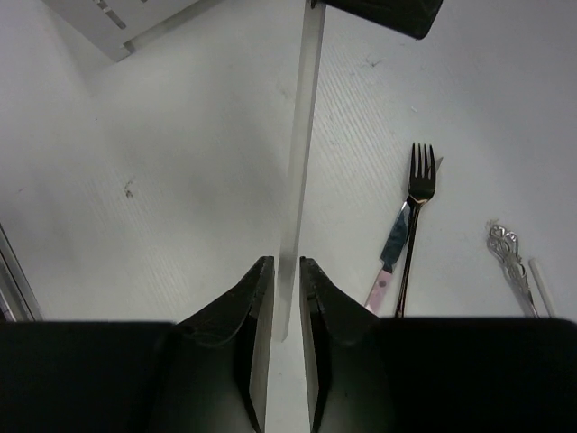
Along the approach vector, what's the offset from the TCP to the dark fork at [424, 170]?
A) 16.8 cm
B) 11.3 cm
A
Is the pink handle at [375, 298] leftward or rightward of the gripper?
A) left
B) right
B
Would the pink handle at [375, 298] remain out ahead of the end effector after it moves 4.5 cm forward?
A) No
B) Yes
B
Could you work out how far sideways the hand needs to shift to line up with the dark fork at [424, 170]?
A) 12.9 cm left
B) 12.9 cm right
B
